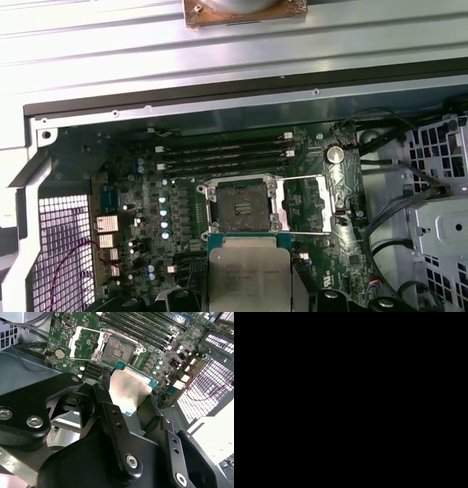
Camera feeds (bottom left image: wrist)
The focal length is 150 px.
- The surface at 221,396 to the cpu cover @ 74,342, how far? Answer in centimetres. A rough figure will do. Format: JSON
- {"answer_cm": 26}
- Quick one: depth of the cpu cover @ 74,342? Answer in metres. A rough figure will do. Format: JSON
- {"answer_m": 0.26}
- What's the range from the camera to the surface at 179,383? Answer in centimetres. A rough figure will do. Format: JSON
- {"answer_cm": 32}
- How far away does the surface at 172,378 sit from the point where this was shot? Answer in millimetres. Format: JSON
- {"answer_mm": 337}
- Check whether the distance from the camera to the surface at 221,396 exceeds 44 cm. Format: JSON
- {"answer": false}
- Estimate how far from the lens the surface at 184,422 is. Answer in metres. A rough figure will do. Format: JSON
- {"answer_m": 0.29}
